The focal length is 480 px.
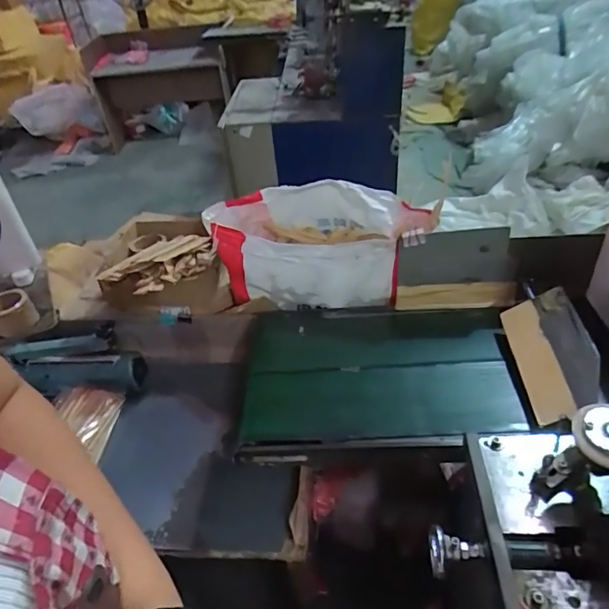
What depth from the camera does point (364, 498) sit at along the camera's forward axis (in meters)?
0.91

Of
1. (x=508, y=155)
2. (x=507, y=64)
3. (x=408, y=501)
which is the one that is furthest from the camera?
(x=507, y=64)

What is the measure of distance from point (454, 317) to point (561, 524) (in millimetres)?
427

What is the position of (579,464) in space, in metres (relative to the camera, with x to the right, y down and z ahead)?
(0.374, 0.218, 0.647)

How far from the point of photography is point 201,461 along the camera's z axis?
935mm

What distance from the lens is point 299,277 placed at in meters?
0.97

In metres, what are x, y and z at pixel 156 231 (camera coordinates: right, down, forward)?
(-0.382, -0.190, 1.236)

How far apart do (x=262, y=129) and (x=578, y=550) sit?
1568 mm

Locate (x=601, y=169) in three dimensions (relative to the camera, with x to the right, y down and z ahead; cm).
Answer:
(117.3, -53.4, 188.1)

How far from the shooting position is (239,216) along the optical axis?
3.542 feet

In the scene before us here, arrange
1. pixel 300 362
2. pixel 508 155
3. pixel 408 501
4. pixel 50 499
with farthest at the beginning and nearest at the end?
1. pixel 508 155
2. pixel 408 501
3. pixel 300 362
4. pixel 50 499

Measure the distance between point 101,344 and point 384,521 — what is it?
0.70m

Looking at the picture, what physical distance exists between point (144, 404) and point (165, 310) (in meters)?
0.21

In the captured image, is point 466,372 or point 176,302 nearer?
point 466,372

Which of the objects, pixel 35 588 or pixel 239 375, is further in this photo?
pixel 239 375

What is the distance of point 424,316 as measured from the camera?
3.150 feet

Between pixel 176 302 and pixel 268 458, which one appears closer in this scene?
pixel 268 458

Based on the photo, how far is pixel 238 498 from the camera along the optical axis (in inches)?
31.48

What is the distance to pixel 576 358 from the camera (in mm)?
725

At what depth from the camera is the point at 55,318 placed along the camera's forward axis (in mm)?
1096

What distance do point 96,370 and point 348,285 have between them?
57.4 cm

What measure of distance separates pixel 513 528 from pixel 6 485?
1.982 ft

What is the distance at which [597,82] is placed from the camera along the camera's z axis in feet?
5.86
